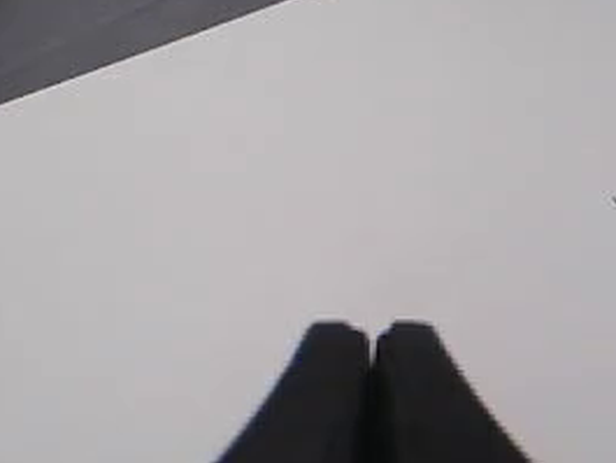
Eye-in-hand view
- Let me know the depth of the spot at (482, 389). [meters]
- 0.395 m
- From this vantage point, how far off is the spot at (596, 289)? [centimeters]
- 40.8 cm
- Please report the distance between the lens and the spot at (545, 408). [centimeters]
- 37.8 cm
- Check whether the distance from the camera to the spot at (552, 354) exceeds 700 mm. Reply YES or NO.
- NO
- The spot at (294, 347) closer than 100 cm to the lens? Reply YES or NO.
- YES
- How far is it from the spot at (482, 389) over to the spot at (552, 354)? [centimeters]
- 2.7 cm
